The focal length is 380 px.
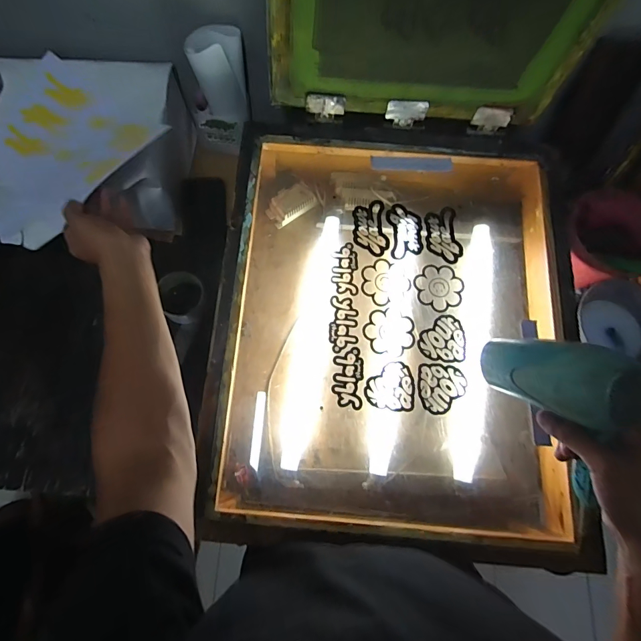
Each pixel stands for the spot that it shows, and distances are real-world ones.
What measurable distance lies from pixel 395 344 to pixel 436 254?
152 mm

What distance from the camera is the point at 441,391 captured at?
0.519 meters

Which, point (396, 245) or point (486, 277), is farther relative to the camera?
point (486, 277)

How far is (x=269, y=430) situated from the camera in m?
0.608

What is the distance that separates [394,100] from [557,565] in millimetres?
632

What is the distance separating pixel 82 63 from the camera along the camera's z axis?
610 millimetres

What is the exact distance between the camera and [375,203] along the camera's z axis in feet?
1.895

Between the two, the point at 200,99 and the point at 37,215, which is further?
the point at 200,99

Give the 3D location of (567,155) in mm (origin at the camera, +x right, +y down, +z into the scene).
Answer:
(442, -298, 710)

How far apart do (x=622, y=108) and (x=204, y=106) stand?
0.694m

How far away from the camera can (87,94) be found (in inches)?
23.93

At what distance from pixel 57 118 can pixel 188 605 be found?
28.76 inches

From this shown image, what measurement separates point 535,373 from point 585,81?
570 millimetres

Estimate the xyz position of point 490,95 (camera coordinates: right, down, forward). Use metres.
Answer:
(0.244, -0.326, 0.558)

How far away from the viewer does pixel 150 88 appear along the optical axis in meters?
0.599

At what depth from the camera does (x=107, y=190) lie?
0.499m

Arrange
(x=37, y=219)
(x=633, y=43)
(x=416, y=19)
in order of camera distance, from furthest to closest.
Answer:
(x=633, y=43), (x=37, y=219), (x=416, y=19)

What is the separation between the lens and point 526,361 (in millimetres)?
382

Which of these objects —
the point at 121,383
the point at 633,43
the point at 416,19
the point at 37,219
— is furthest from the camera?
the point at 633,43

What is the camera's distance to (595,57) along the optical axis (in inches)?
24.47

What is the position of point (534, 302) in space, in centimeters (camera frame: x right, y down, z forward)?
(32.7, -2.9, 61.0)

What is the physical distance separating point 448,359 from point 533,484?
0.257 meters
